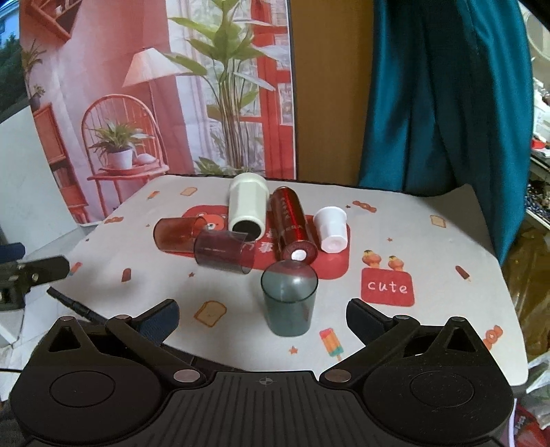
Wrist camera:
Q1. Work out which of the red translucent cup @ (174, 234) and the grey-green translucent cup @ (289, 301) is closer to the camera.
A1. the grey-green translucent cup

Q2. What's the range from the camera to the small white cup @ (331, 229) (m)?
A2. Looks like 0.438 metres.

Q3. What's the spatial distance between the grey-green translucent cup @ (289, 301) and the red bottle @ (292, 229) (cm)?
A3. Around 16.6 centimetres, point to point.

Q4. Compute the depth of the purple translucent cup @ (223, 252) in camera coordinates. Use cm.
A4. Depth: 41.1 centimetres.

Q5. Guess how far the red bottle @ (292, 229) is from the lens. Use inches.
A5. Maybe 16.9 inches.

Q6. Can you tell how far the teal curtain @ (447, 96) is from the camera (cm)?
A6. 34.2 centimetres or so.

